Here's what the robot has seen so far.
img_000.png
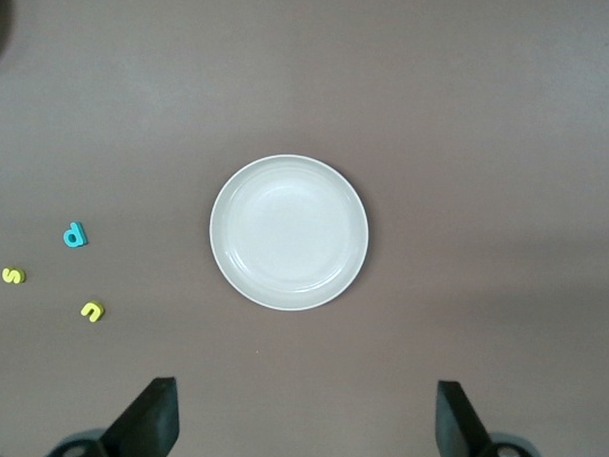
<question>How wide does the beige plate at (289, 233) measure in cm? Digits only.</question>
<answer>20.1</answer>
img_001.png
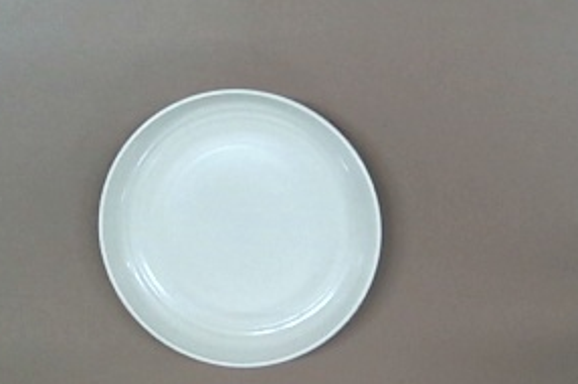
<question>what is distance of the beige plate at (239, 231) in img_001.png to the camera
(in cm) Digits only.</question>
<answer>56.6</answer>
